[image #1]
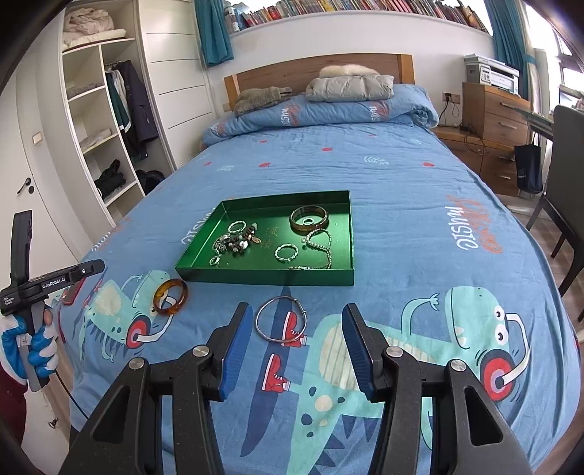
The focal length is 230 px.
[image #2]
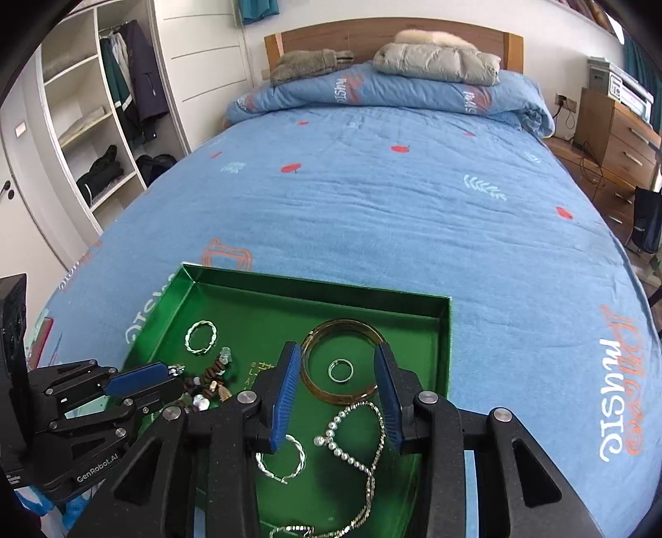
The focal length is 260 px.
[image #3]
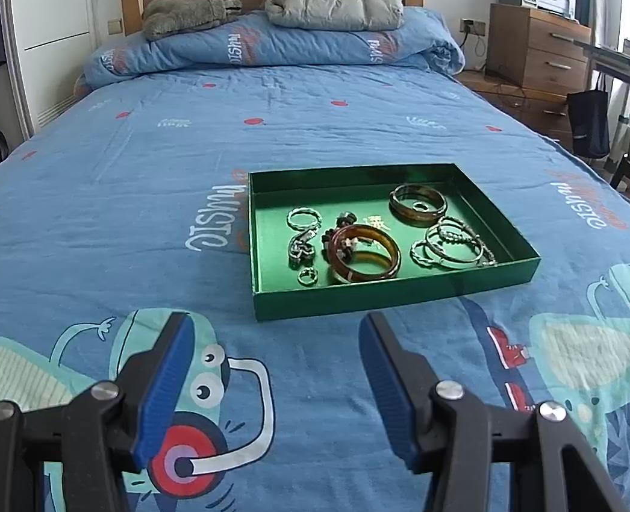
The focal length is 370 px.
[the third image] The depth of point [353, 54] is 127cm.
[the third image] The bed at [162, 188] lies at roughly 51cm from the camera.
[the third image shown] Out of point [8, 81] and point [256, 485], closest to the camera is point [256, 485].
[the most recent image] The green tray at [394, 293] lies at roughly 33cm from the camera.
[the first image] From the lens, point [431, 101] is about 129cm away.
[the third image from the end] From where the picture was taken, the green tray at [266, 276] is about 33cm away.
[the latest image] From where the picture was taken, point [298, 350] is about 31cm away.
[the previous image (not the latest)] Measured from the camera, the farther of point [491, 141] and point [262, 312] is point [491, 141].
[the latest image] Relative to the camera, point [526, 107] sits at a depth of 158cm.
